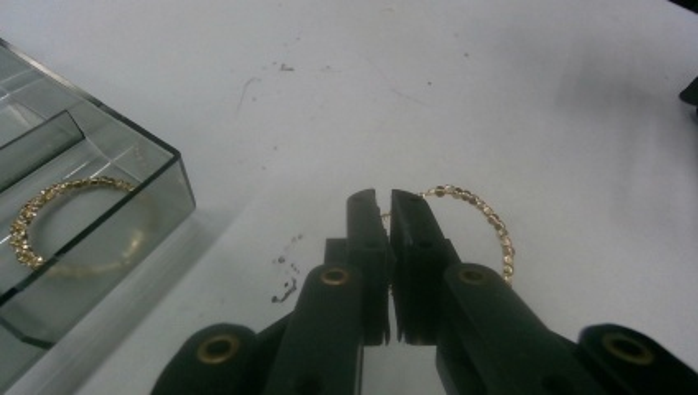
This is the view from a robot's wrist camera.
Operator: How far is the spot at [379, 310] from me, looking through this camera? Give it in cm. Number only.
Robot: 7.7
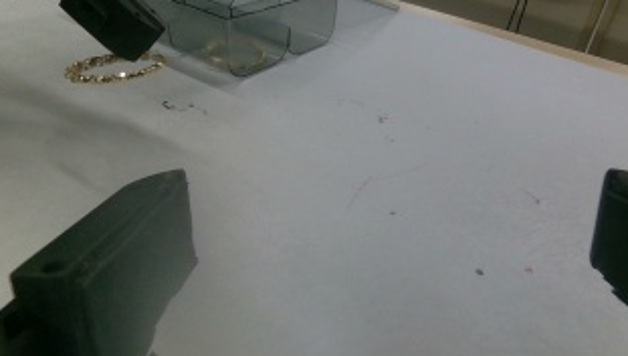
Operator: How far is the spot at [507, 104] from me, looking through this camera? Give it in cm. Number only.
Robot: 29.8
